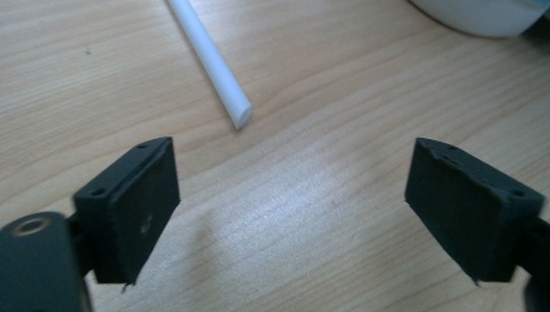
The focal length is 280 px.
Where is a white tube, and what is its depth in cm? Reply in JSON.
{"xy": [231, 94], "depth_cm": 14.5}
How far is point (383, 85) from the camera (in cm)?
16.2
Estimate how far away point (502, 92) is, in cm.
16.0
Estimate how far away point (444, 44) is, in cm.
17.9
